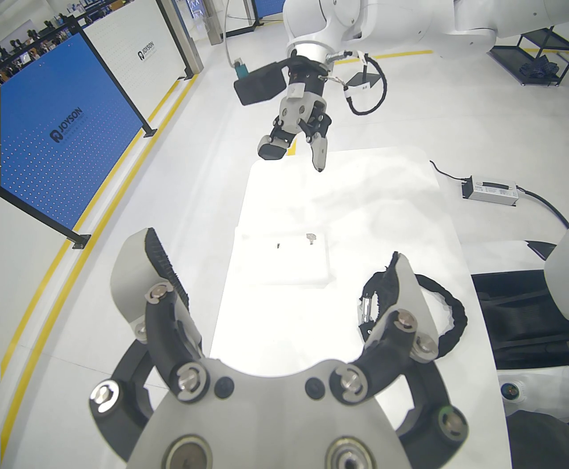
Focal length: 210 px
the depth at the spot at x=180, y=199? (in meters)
1.773m
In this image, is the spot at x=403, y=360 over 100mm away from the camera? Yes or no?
No
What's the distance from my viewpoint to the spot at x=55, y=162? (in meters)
1.549m
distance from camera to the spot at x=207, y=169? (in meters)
1.907m
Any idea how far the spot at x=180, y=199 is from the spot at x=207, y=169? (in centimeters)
37.5cm
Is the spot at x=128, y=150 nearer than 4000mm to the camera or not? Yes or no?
Yes
